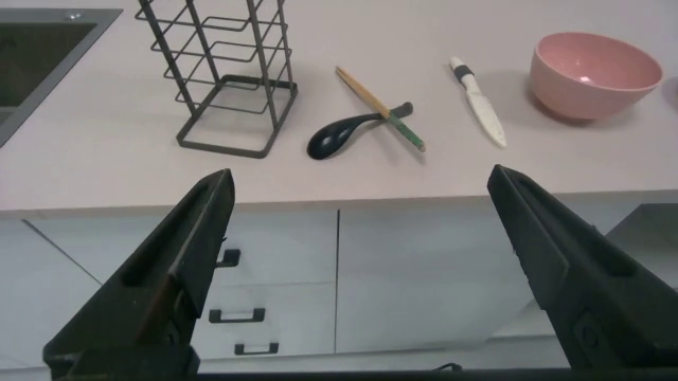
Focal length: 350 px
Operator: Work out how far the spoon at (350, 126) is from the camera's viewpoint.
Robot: From the lens, the spoon at (350, 126) is about 16.9 inches away.
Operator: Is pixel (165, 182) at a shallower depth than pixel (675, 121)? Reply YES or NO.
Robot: YES
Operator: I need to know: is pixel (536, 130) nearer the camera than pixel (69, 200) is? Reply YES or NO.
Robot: NO
